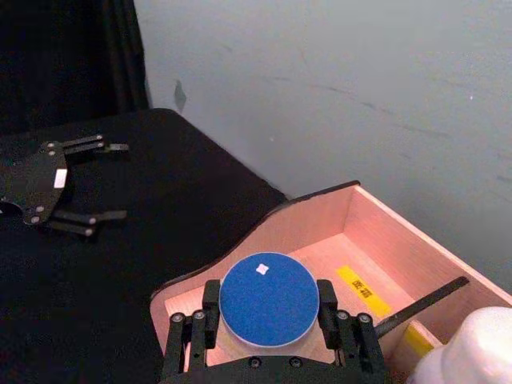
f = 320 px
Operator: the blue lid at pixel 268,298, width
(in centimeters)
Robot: 4.6 centimeters
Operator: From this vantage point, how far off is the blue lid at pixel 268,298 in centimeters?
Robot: 14.7 centimeters
